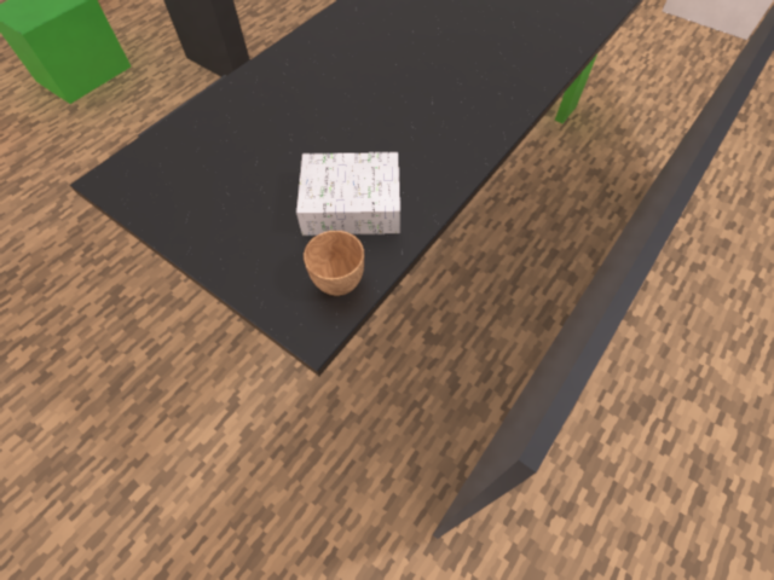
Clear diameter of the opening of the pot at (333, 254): 101mm
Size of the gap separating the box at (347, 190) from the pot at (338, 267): 51mm
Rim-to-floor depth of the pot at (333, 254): 74mm
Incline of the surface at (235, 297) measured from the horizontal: 1°
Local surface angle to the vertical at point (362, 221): 0°
